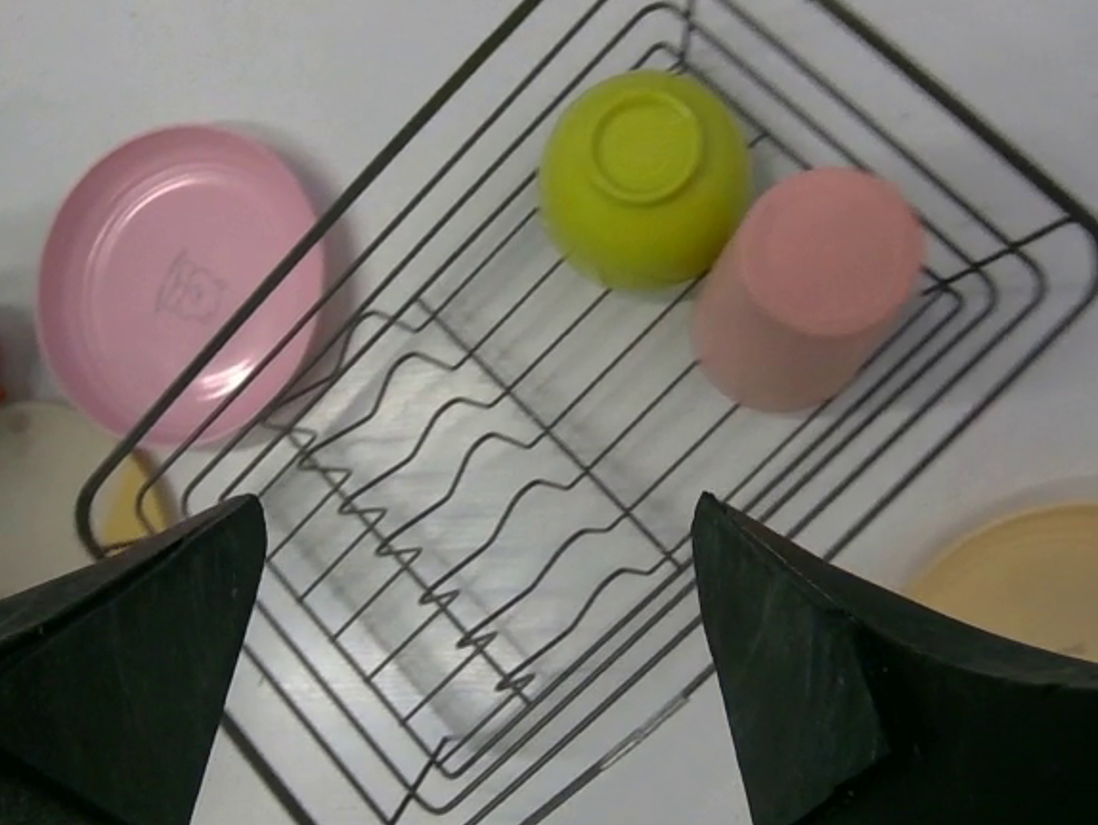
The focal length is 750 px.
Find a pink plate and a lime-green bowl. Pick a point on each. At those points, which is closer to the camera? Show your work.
Pink plate: at (186, 215), depth ≈ 48.1 cm
Lime-green bowl: at (645, 163), depth ≈ 34.0 cm
Comparison: 34.0 < 48.1
Closer to the camera: lime-green bowl
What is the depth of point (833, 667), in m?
0.086
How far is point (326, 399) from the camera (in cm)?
45.5
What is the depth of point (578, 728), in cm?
41.3
